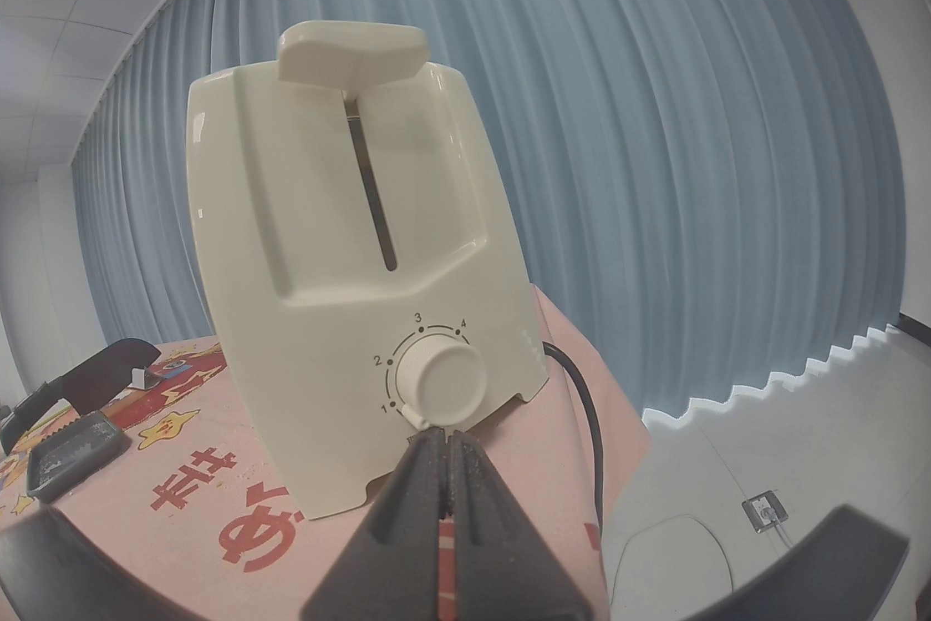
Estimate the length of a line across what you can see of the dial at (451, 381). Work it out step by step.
True span: about 3.0 cm
Endpoints: (395, 381), (487, 381)
Apparent span = 487 - 395 = 92 px
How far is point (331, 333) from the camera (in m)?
0.083
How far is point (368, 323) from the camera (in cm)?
8.8
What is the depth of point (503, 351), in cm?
11.7
